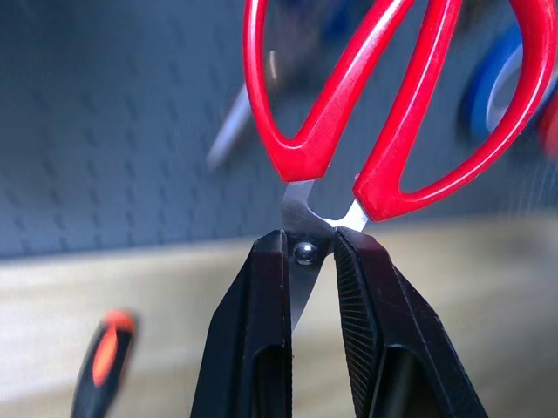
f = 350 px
Question: Say how far the surface at (332, 234) is from the surface at (415, 109).
[1] 0.8 inches [2] 1.6 inches
Answer: 2

Question: Say how far the surface at (19, 371) is from the surface at (186, 225).
[1] 6.1 inches [2] 3.0 inches [3] 12.2 inches [4] 24.3 inches
Answer: 1

Question: Say how far the surface at (42, 133) is from the surface at (507, 205).
[1] 43.0 inches [2] 5.9 inches [3] 11.5 inches [4] 22.2 inches
Answer: 4

